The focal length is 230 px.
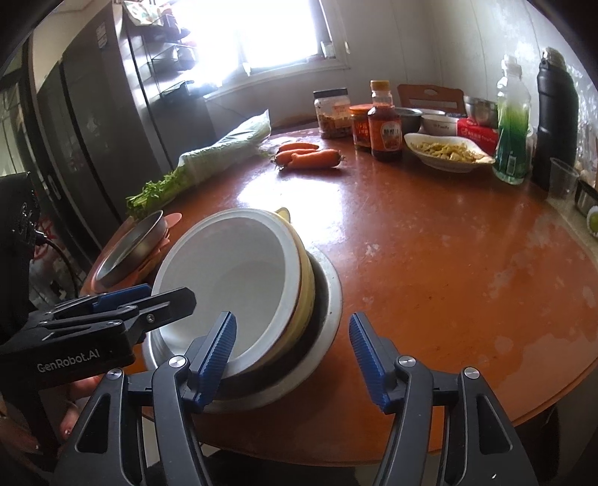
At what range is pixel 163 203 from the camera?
1.329ft

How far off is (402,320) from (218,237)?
5.81 inches

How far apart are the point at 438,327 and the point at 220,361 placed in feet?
0.483

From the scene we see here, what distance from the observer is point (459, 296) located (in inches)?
5.99

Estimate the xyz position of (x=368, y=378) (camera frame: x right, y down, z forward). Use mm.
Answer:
(29, 49, 80)

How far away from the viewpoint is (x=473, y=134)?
1.043 ft

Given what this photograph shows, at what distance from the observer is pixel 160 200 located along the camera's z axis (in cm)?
39.4

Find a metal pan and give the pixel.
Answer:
(130,246)

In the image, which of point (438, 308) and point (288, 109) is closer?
point (438, 308)

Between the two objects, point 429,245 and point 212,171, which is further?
point 212,171

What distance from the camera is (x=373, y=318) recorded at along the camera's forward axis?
16.1 cm

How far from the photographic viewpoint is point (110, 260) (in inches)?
10.74

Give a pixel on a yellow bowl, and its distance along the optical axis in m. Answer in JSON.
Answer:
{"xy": [307, 283], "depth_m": 0.115}

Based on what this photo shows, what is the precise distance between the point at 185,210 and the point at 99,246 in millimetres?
1474

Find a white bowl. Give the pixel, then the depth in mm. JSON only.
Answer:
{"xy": [232, 276], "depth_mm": 166}

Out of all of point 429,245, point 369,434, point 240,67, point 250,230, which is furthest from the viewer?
point 240,67

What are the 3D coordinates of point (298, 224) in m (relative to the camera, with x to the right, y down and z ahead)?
(0.004, -0.037, 0.272)

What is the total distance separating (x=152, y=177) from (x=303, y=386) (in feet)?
3.490

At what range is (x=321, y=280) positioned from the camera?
0.136m

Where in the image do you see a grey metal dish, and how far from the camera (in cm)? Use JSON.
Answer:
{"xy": [332, 295], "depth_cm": 12.6}

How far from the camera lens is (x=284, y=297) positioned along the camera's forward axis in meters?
0.105
